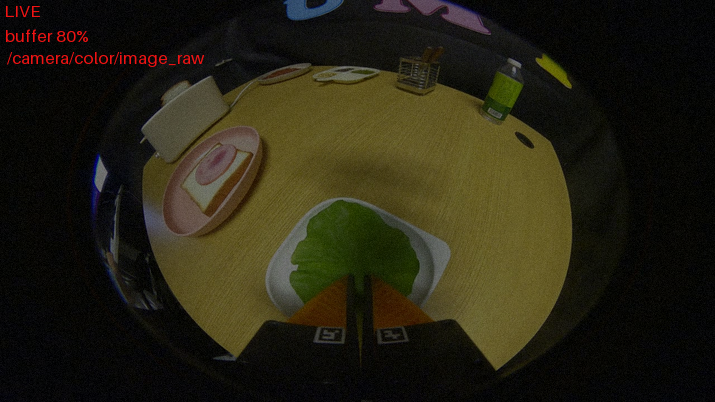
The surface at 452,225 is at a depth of 17.8cm.
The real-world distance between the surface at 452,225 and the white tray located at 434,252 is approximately 4.6cm.
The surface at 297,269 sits 14.7cm from the camera.
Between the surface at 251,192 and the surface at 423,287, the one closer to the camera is the surface at 423,287.
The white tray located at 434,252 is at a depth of 15.3cm.
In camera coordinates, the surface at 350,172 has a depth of 21.3cm.
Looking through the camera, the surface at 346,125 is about 25.9cm away.
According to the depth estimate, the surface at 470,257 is 16.0cm from the camera.
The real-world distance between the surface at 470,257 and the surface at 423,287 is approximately 6.5cm.
